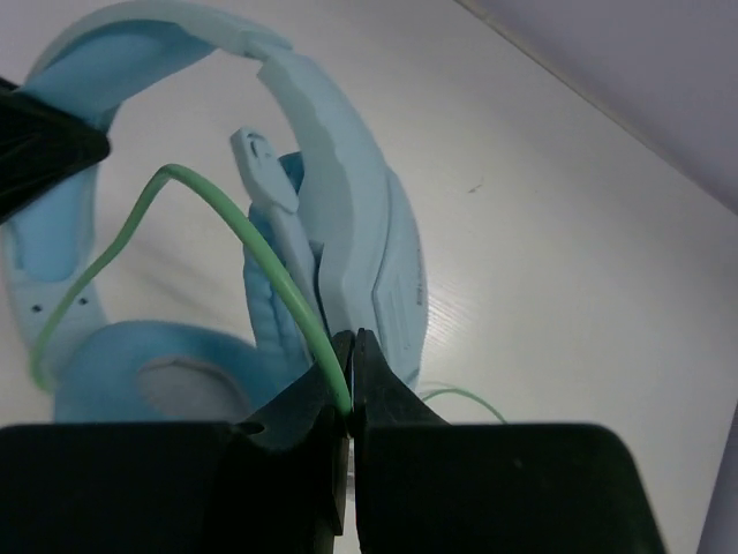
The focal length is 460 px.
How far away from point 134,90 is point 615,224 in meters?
0.539

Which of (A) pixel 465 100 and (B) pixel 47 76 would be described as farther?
(A) pixel 465 100

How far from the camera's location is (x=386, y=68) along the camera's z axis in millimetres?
483

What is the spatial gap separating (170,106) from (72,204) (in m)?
0.229

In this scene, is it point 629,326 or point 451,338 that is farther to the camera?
point 629,326

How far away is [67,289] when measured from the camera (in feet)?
0.731

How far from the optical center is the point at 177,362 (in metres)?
0.197

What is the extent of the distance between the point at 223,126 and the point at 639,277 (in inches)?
19.91

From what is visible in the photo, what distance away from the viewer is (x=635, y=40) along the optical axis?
479mm

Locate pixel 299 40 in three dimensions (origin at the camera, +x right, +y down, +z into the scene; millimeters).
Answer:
(-73, -241, 456)

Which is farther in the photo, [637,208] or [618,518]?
[637,208]

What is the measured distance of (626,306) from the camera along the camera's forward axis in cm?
54.5

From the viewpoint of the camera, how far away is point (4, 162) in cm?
18.6

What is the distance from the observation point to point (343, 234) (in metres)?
0.153

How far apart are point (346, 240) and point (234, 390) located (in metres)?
0.094

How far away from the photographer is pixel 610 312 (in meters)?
0.536

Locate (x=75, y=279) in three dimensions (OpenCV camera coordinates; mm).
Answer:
(-149, 0, 228)
